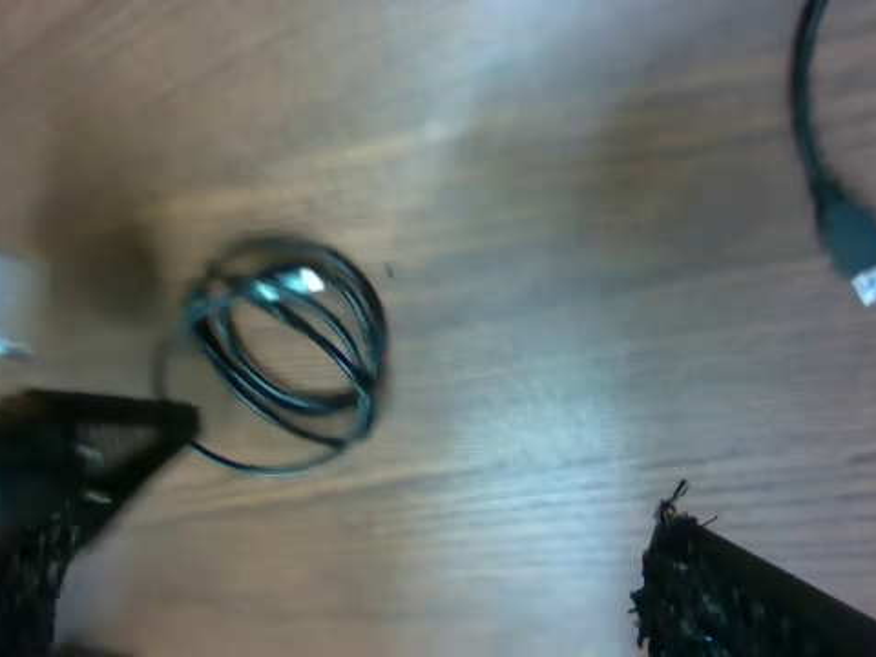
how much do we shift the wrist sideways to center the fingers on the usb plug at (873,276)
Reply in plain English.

The off-center distance of the usb plug at (873,276) from the gripper centerline is 17.9 centimetres right.

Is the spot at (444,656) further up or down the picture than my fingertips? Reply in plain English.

The spot at (444,656) is further down in the picture.

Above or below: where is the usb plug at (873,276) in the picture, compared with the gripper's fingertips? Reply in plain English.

The usb plug at (873,276) appears above the gripper's fingertips in the picture.

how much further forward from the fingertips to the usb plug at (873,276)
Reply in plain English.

Measured along the approach axis, the fingertips are short of the usb plug at (873,276) by 12.4 centimetres.

